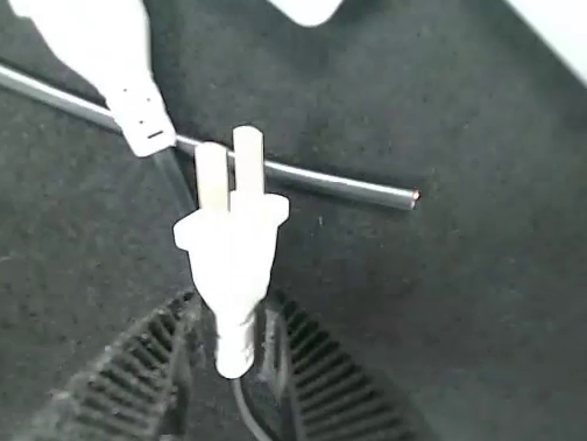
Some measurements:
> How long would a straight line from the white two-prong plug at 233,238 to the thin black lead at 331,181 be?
Around 3.2 centimeters, point to point.
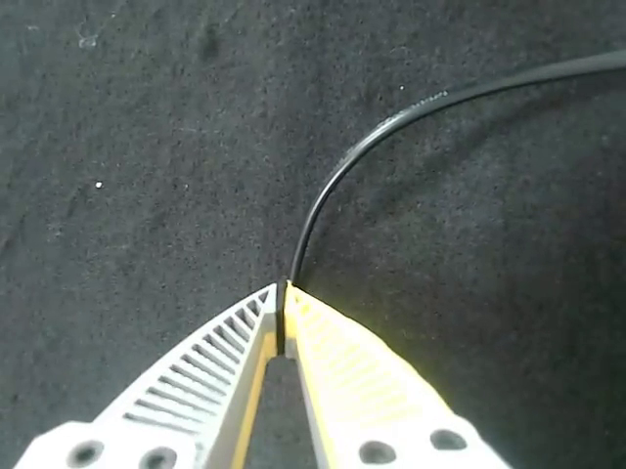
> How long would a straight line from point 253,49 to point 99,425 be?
Around 11.8 centimeters, point to point.
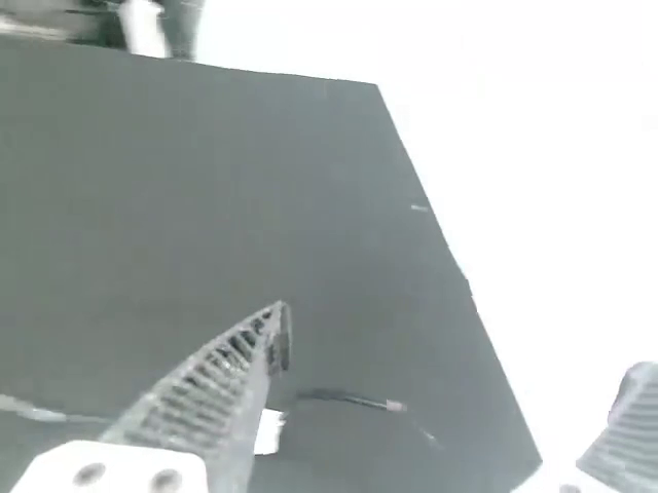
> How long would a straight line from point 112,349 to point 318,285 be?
Around 17.3 centimeters, point to point.
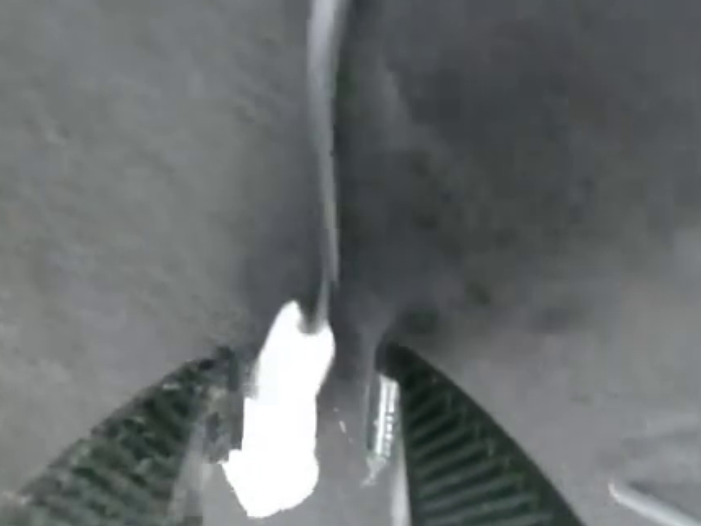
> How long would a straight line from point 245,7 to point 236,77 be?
Around 0.9 centimeters, point to point.
